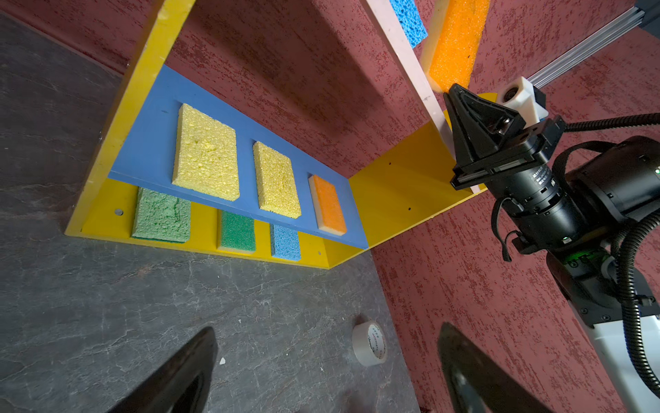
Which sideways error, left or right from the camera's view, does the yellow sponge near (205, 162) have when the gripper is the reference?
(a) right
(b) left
(b)
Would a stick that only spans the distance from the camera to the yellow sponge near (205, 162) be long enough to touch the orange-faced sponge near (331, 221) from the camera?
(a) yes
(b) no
(b)
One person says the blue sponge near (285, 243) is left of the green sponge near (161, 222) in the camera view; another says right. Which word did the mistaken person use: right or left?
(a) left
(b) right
(a)
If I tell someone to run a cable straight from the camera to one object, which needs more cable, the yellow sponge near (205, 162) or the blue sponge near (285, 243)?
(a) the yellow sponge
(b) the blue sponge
(b)
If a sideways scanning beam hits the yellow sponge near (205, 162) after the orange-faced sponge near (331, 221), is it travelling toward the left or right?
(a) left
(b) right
(a)
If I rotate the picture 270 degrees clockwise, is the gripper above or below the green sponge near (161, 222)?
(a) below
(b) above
(b)
